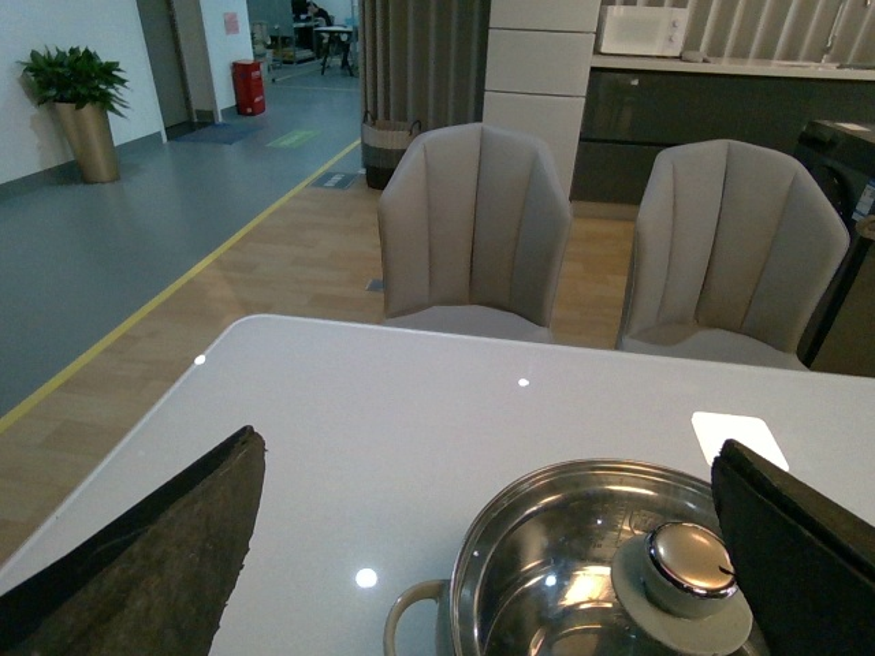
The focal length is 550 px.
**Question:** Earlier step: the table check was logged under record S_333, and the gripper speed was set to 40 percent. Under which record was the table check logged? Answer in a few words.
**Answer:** Record S_333

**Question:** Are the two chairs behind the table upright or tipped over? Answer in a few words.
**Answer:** Both are upright.

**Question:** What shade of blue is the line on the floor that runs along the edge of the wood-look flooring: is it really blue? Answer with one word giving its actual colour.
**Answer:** Yellow

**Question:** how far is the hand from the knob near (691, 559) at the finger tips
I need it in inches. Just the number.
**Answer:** 8.8

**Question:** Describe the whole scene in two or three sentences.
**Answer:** A white table holds a shiny metal pot or pan with a round silver-topped knob, and two dark gripper fingers reach in from the sides. Two padded beige-grey chairs stand behind the table, with a kitchen counter and a white microwave beyond them. On the left, a yellow line separates the wood-look floor from a blue-grey walkway with a potted plant and a red bin.

